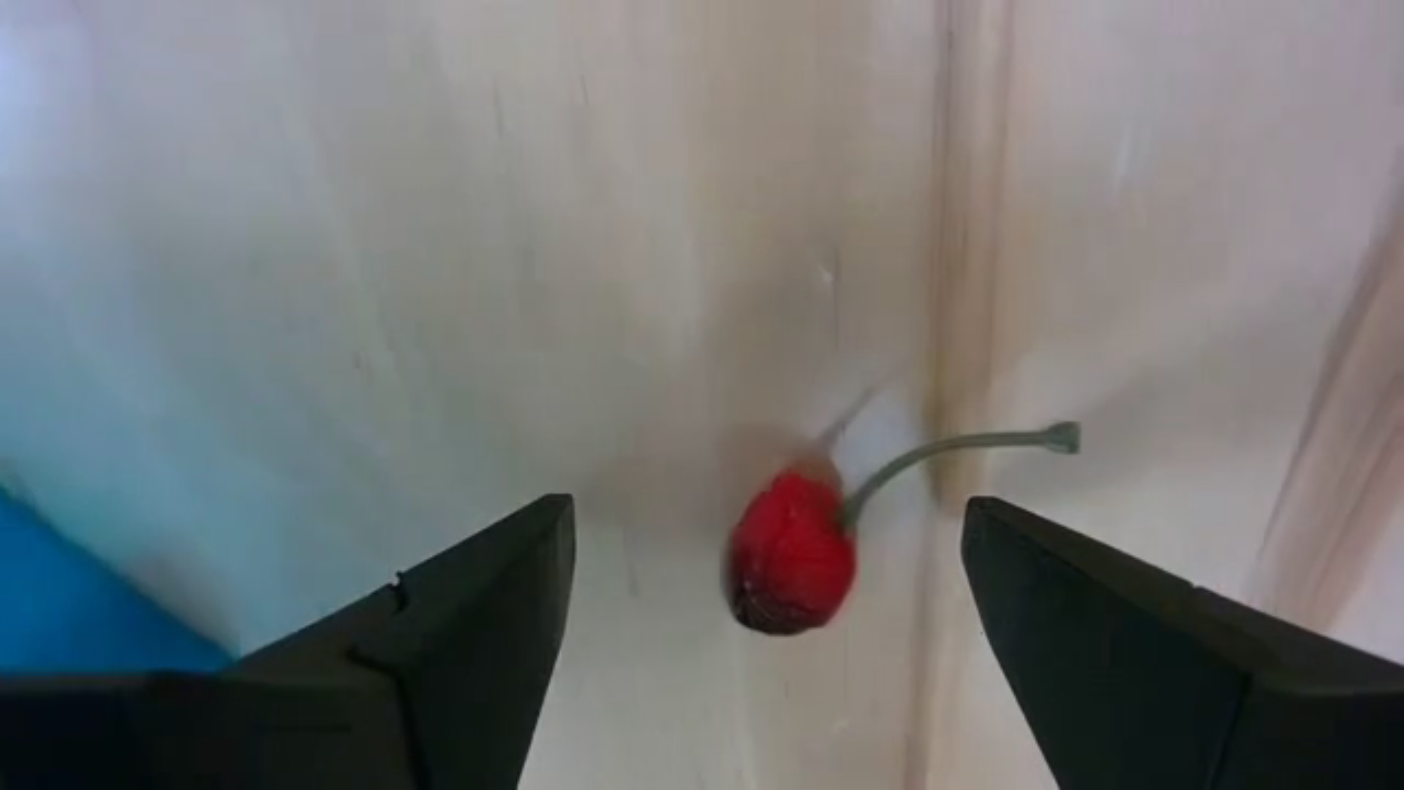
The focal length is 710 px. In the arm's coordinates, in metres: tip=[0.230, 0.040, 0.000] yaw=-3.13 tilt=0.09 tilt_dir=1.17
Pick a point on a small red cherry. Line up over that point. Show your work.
Small red cherry: pixel (793, 547)
Going straight down, the gripper lands at: (773, 526)
Offset right in the picture ~ 0.003 m
Offset up in the picture ~ 0.002 m
Picture right, in the arm's axes = (cos(yaw), sin(yaw)) = (cos(-3.13), sin(-3.13)) = (-1.000, -0.012)
Picture up, in the arm's axes = (-sin(yaw), cos(yaw)) = (0.012, -1.000)
Move = offset right * picture right + offset up * picture up = 0.003 * (-1.000, -0.012) + 0.002 * (0.012, -1.000) = (-0.003, -0.002) m
Target = tip + move = (0.230, 0.040) + (-0.003, -0.002) = (0.227, 0.038) m
Distance to move = sqrt((-0.003)**2 + (-0.002)**2) = 0.004 m
Lined up before the move (within 0.02 m)? 0.004 < 0.02, so yes
